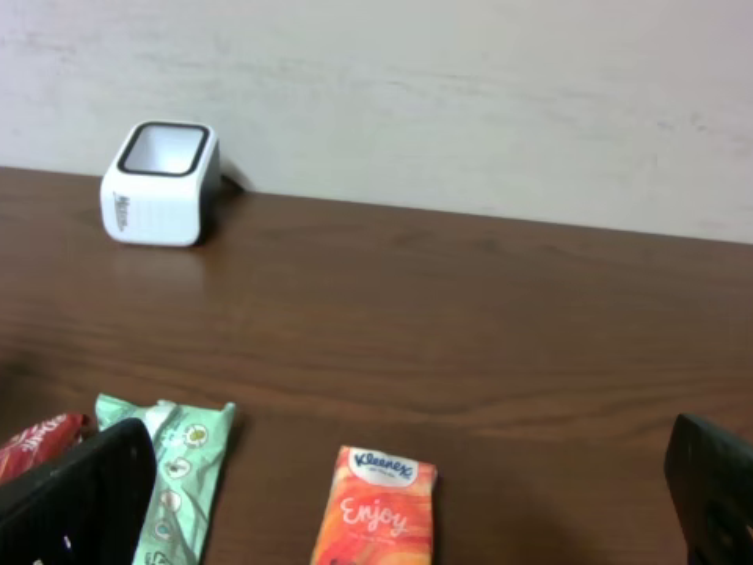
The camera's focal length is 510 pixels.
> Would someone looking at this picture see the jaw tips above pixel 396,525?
yes
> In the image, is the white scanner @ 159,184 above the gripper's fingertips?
yes
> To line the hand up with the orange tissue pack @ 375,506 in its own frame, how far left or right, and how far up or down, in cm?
1.2 left, 11.4 down
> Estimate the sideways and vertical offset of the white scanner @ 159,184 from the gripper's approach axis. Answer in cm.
21.8 left, 3.8 down
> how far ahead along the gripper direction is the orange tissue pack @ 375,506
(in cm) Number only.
9.2
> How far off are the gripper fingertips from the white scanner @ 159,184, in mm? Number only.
431
